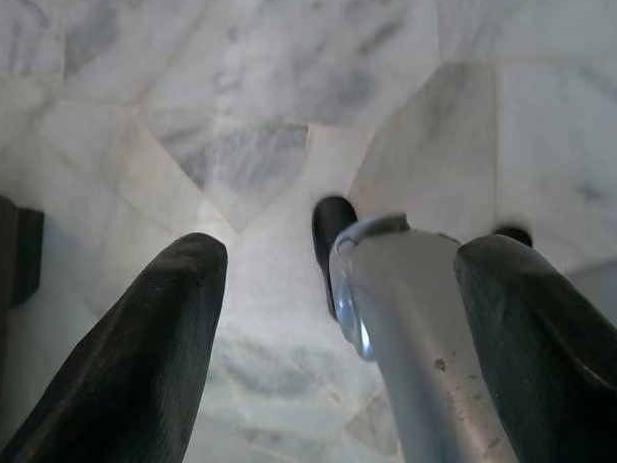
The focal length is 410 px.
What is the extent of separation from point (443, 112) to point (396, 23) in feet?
0.476

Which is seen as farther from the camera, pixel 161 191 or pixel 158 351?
pixel 161 191

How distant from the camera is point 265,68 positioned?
58.9cm

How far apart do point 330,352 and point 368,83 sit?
1.322 ft

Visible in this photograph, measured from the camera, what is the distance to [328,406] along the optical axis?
0.631 meters

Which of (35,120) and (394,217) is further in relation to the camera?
(35,120)

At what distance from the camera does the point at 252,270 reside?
0.611m

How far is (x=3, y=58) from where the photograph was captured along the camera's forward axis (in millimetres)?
587

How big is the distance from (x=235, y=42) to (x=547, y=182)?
0.504 meters

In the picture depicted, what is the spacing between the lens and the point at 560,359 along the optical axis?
0.203 ft

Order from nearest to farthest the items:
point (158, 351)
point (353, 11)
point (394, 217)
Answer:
point (158, 351)
point (394, 217)
point (353, 11)

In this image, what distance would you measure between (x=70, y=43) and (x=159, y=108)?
0.508 ft

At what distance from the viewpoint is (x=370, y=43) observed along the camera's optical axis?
23.10 inches

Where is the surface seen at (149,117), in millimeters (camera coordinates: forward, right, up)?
(596, -231, 165)

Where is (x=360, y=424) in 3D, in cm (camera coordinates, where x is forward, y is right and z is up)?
(63.5, 8.0, -29.9)

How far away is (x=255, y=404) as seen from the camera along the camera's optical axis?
0.627 m

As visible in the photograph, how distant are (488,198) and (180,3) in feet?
1.738

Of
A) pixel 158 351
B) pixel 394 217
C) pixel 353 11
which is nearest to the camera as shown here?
pixel 158 351

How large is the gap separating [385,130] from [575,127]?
0.939 feet

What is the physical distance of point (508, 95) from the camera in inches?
23.47

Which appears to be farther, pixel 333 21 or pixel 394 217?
pixel 333 21

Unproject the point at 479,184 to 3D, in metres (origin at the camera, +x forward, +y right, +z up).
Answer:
(0.604, 0.253, 0.069)

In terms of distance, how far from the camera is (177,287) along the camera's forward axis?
0.072 metres
